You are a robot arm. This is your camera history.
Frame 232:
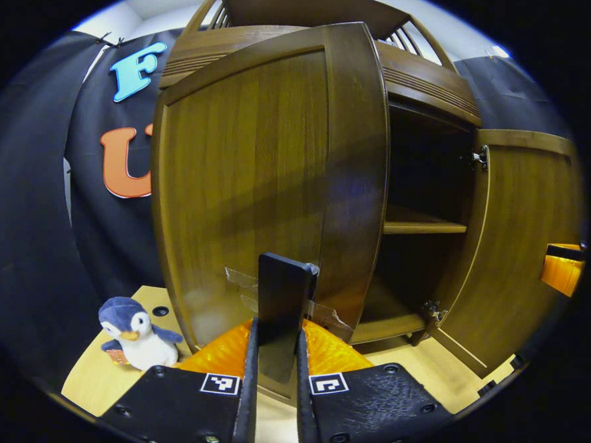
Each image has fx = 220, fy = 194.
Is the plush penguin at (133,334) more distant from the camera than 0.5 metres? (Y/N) N.
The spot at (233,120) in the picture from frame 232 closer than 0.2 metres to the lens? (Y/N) Y.
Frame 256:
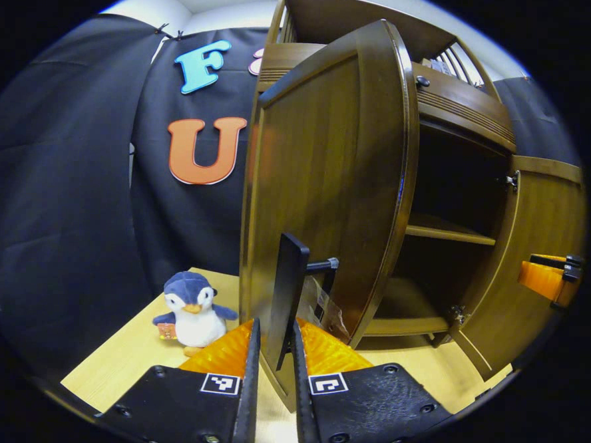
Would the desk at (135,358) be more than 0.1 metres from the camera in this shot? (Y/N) Y.
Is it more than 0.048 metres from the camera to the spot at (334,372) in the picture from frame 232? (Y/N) Y.
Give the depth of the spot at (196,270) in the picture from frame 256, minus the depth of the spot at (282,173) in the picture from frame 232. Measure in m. 0.620
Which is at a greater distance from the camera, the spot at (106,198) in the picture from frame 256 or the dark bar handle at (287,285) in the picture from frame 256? spot at (106,198) in the picture from frame 256
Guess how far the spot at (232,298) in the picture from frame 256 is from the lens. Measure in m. 0.626
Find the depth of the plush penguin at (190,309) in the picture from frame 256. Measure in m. 0.330
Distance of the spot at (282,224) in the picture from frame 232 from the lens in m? 0.157
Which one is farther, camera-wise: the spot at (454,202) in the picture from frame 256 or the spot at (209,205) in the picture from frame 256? spot at (209,205) in the picture from frame 256
